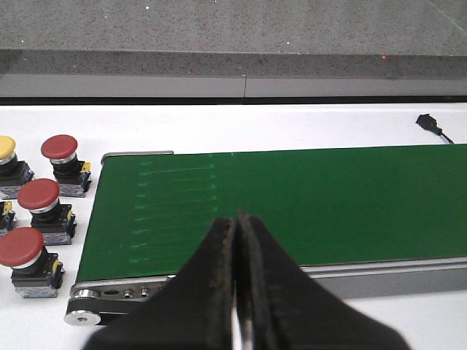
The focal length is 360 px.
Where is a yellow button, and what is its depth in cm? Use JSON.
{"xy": [7, 142], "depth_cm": 40.3}
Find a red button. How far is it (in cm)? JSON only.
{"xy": [22, 244], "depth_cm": 31.3}
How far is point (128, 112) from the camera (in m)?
0.570
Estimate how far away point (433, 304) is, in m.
0.368
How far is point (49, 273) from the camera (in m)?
0.336
